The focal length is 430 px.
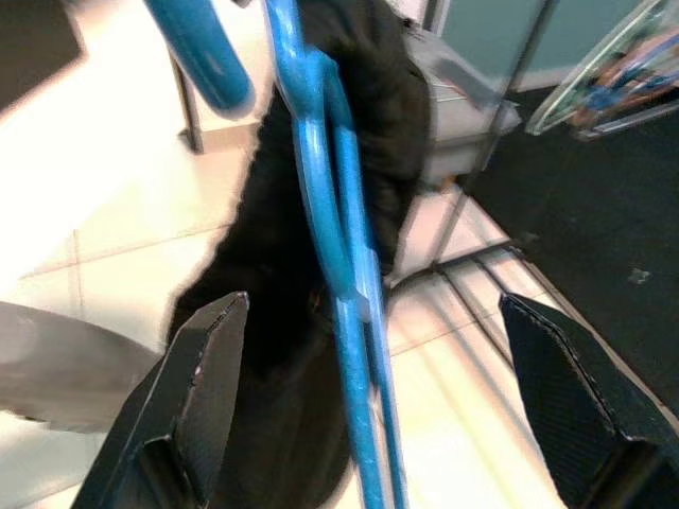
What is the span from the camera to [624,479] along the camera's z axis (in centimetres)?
6.7

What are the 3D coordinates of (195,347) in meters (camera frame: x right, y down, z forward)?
(-0.027, 0.018, 0.081)

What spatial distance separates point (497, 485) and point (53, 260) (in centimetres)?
112.6

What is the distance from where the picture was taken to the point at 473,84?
1.027 meters

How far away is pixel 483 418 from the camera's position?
93.2cm

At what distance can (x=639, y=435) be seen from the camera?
0.065 metres

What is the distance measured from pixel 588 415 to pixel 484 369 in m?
1.006

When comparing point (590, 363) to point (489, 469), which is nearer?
point (590, 363)

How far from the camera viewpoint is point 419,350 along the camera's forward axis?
1024mm

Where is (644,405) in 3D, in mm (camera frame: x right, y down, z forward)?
(50, 25, 70)

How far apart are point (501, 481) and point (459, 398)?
175 mm

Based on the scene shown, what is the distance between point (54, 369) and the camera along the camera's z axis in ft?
1.413

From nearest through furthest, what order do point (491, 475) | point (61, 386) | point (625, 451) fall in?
point (625, 451) → point (61, 386) → point (491, 475)

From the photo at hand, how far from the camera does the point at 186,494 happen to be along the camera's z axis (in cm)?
7.2

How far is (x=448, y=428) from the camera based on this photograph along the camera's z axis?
916mm

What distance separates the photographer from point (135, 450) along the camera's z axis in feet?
0.214

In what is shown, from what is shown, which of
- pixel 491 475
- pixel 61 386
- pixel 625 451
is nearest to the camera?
pixel 625 451

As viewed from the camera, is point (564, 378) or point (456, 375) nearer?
point (564, 378)

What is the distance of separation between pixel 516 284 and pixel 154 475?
1204 millimetres

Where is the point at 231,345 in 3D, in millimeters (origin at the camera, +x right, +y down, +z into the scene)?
(-23, 21, 95)

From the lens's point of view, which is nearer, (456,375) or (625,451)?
(625,451)

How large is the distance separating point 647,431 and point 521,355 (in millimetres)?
34
